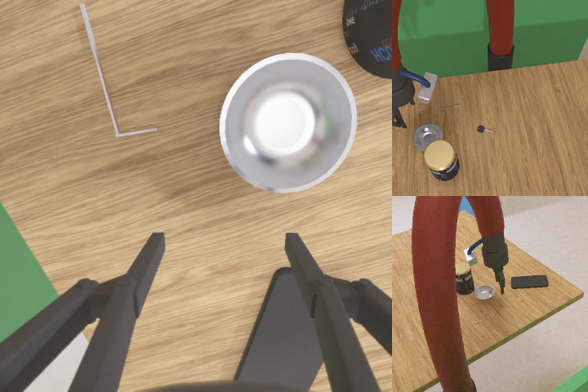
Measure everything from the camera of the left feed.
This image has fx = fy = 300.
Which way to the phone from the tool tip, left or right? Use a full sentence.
In this image, the phone sits on the gripper's right.
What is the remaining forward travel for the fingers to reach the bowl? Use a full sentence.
Looking down the gripper's axis, the fingertips are behind the bowl by 57 mm.
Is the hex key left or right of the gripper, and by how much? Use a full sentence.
In the left-right direction, the hex key is displaced from the claw by 75 mm left.
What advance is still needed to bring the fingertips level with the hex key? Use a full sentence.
The hex key lies ahead of the gripper tips, along the gripper axis, by 57 mm.
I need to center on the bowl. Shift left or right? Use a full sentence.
Aligning the TCP with the bowl requires a shift to the right.
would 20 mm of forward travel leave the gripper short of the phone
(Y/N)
Y.
